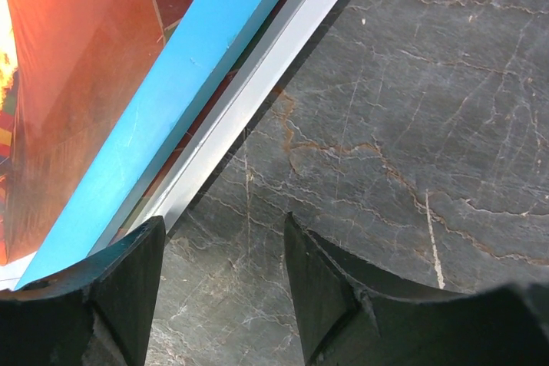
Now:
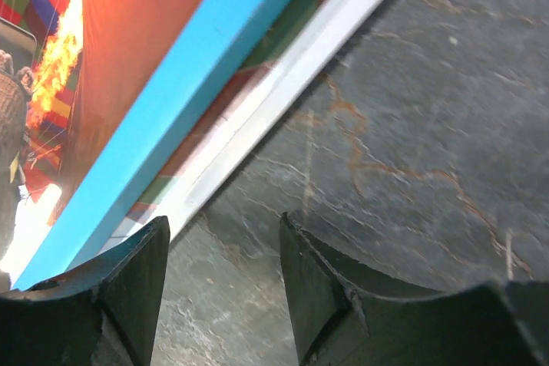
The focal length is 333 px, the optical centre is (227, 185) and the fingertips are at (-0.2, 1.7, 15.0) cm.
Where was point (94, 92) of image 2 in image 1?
[37, 114]
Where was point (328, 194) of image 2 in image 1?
[267, 177]
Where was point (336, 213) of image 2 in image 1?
[277, 194]
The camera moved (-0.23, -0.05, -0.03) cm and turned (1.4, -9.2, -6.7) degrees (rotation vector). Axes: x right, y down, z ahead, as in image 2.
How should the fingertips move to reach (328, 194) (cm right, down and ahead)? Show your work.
In image 1: (267, 177)
Lens distortion: small
Without the rotation = (267, 177) rotated by (-1.4, 9.2, 6.7) degrees = (323, 193)
Disparity in x = 323 − 328 = -5 px, too small to triangulate
Estimated depth ≈ 14.6 cm
Right of the camera = (x − centre x) × depth / focal length = (328 − 227) × 14.6 / 333 = 4.4 cm
Down from the camera = (y − centre y) × depth / focal length = (194 − 185) × 14.6 / 333 = 0.4 cm
From the fingertips = (right, down, depth) − fingertips = (4.4, 0.4, 14.6) − (-0.2, 1.7, 15.0) = (4.6, -1.3, -0.4) cm
Would the fingertips close on that exact spot? maybe
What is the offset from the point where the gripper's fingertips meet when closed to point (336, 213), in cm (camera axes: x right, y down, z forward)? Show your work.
In image 1: (277, 194)
Lens distortion: small
Without the rotation = (277, 194) rotated by (-1.4, 9.2, 6.7) degrees = (332, 212)
Disparity in x = 332 − 336 = -4 px, too small to triangulate
Estimated depth ≈ 14.6 cm
Right of the camera = (x − centre x) × depth / focal length = (336 − 227) × 14.6 / 333 = 4.8 cm
Down from the camera = (y − centre y) × depth / focal length = (213 − 185) × 14.6 / 333 = 1.2 cm
From the fingertips = (right, down, depth) − fingertips = (4.8, 1.2, 14.6) − (-0.2, 1.7, 15.0) = (5.0, -0.5, -0.4) cm
Would the fingertips close on that exact spot? maybe
